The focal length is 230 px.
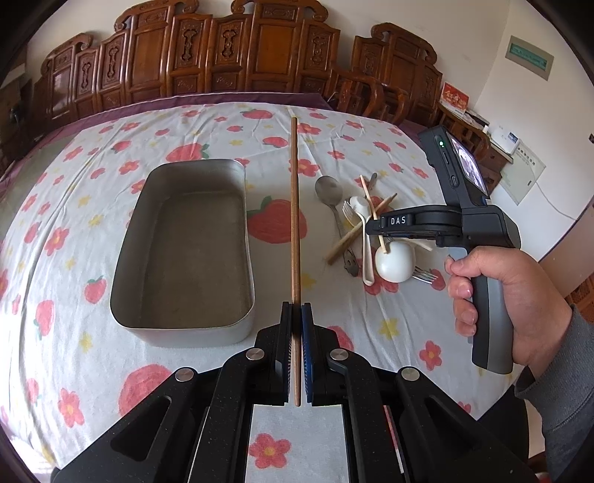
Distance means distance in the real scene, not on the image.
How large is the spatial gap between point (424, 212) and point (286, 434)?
0.690 feet

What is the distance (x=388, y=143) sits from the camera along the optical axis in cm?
52.7

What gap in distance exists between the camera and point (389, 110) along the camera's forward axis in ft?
2.612

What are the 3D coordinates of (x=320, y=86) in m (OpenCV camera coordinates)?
(0.132, -0.930, 1.027)

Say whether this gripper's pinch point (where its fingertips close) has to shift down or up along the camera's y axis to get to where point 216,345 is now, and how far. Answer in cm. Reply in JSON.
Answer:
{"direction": "down", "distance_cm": 4.5}

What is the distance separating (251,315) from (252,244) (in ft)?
0.360

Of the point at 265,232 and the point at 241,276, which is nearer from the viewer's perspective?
the point at 241,276

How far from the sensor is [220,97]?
0.854m

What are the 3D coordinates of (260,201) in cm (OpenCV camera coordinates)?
(-4.8, -6.8, 29.9)

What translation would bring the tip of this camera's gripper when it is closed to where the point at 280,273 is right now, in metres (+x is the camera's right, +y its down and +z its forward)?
(-0.017, -0.013, 0.109)

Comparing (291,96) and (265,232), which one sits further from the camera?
(291,96)

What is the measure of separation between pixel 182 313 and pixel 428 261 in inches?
12.55

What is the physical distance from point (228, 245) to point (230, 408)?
21.1 cm

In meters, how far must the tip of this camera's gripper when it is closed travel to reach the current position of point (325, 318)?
0.096

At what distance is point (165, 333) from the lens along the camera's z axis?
5.32 inches

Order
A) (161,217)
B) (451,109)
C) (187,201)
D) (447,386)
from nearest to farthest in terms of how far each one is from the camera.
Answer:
(447,386)
(161,217)
(187,201)
(451,109)

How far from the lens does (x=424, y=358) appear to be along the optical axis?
0.669ft

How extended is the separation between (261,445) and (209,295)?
149 millimetres

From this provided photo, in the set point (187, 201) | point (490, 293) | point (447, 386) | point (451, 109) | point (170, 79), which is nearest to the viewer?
point (490, 293)

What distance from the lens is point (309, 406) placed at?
0.539ft

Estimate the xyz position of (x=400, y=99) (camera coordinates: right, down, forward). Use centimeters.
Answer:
(40.0, -59.4, 67.2)

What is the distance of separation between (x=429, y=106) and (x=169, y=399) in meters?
1.803

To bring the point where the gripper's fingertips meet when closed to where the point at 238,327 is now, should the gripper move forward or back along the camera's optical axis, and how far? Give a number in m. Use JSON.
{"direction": "forward", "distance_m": 0.023}

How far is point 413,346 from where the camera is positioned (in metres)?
0.211

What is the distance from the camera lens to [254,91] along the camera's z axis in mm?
965

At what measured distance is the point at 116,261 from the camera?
0.674ft

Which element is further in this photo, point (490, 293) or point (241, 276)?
point (241, 276)
